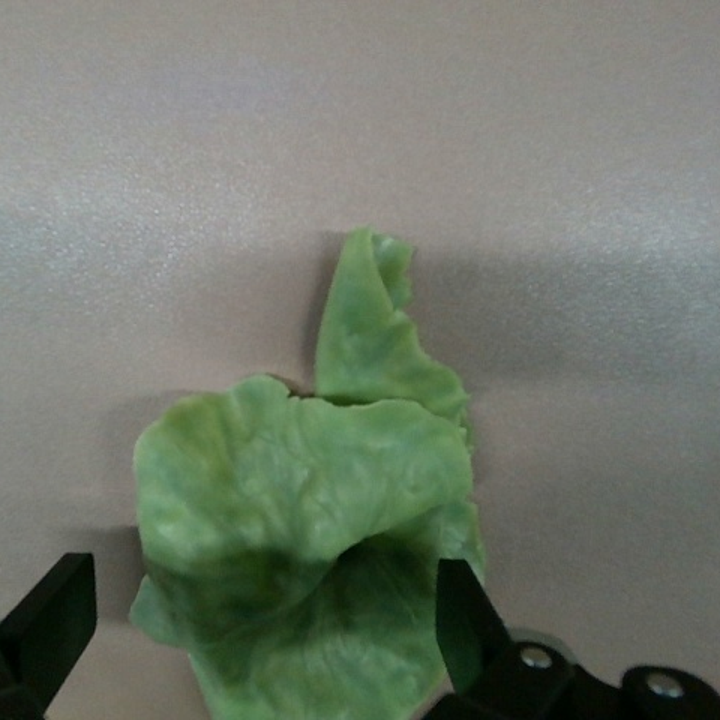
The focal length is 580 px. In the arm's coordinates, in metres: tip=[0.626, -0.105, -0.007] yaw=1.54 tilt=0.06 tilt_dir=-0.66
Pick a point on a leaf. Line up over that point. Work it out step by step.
Leaf: pixel (306, 525)
Where the gripper would land: (266, 586)
Error right in the picture ≈ 0.012 m
Error up in the picture ≈ 0.026 m
Picture right, in the arm's axes = (cos(yaw), sin(yaw)) = (cos(1.54), sin(1.54)) = (0.031, 1.000)
Picture up, in the arm's axes = (-sin(yaw), cos(yaw)) = (-1.000, 0.031)
Move = error right * picture right + error up * picture up = 0.012 * (0.031, 1.000) + 0.026 * (-1.000, 0.031) = (-0.026, 0.013) m
Target = tip + move = (0.626, -0.105) + (-0.026, 0.013) = (0.600, -0.092) m
Length of the move = sqrt((-0.026)^2 + 0.013^2) = 0.029 m
Lined up already (within 0.02 m)? 0.029 >= 0.02, so no
